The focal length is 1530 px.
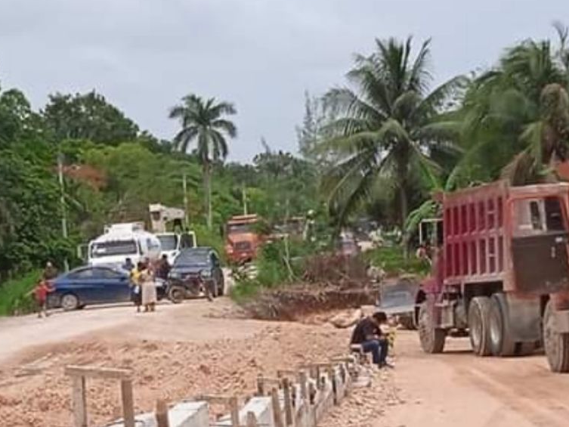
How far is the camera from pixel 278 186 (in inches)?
2933

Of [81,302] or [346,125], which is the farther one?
[346,125]

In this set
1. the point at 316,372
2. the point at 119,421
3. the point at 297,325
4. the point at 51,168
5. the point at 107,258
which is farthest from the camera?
the point at 51,168

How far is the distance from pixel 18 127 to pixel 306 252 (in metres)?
22.8

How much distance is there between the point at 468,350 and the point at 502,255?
5.36 m

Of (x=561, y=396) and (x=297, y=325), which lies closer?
(x=561, y=396)

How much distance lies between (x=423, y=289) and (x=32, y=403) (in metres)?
16.7

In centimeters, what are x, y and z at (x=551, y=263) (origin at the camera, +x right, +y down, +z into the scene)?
(436, 82, 2523)

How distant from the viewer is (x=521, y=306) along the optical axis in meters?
26.6

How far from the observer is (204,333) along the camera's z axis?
32.8 meters

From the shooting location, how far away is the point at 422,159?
2176 inches

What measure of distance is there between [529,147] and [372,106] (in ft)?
32.6

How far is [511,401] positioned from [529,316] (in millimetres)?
7579

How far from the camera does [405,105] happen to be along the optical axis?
184 feet

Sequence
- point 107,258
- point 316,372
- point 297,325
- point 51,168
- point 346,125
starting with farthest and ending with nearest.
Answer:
point 51,168
point 346,125
point 107,258
point 297,325
point 316,372

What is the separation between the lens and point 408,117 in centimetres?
5645

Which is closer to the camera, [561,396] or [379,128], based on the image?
[561,396]

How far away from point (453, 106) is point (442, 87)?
82 cm

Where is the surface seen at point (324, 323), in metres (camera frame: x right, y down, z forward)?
(1.08, 2.97, 41.31)

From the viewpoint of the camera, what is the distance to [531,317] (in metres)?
26.7

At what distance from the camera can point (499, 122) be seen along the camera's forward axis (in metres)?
50.0

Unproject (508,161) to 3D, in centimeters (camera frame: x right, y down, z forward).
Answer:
(726, -169, 4998)

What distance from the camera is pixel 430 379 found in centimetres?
2405
